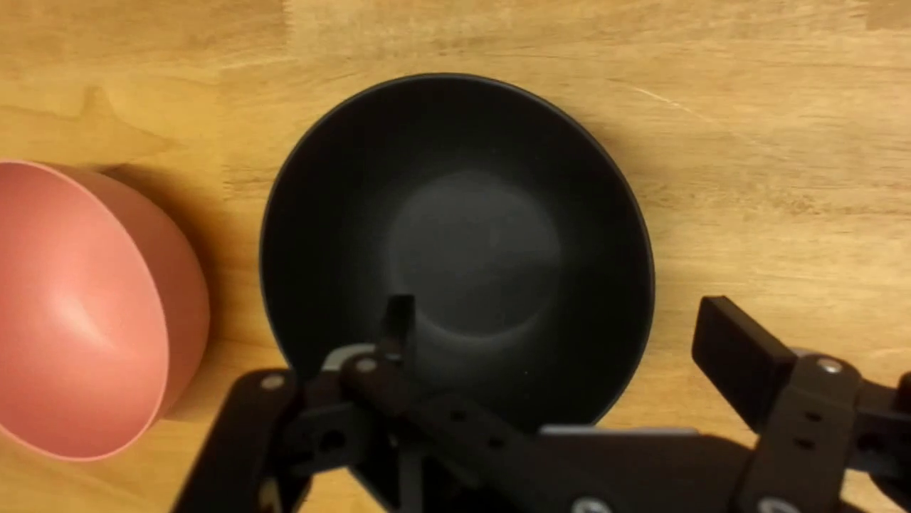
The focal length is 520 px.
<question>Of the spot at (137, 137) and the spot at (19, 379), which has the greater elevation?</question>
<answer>the spot at (19, 379)</answer>
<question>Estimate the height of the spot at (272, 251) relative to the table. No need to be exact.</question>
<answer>~6 centimetres</answer>
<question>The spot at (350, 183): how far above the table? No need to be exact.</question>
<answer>~3 centimetres</answer>
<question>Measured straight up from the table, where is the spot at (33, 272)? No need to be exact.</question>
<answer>~2 centimetres</answer>
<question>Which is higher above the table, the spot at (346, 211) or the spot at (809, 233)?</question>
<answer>the spot at (346, 211)</answer>
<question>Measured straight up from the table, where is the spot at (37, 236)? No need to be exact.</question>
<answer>~2 centimetres</answer>
